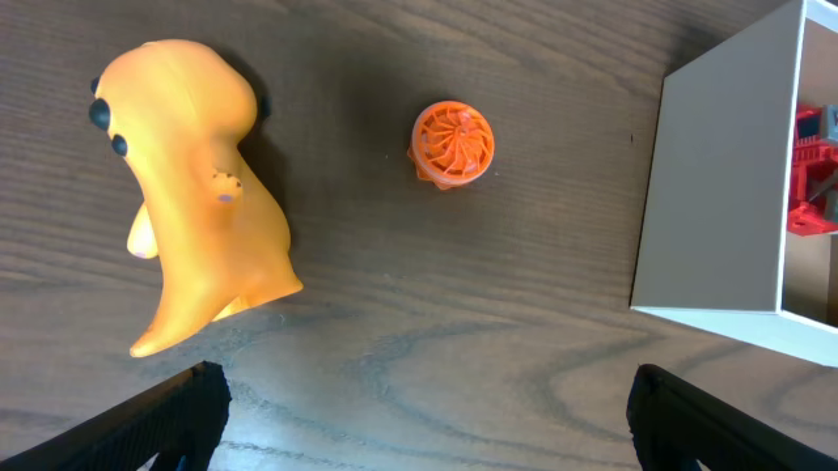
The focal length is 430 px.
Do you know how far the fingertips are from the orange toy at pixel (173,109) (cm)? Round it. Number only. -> 17
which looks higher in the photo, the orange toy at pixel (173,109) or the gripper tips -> the orange toy at pixel (173,109)
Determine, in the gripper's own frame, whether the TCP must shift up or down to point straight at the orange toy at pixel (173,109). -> up
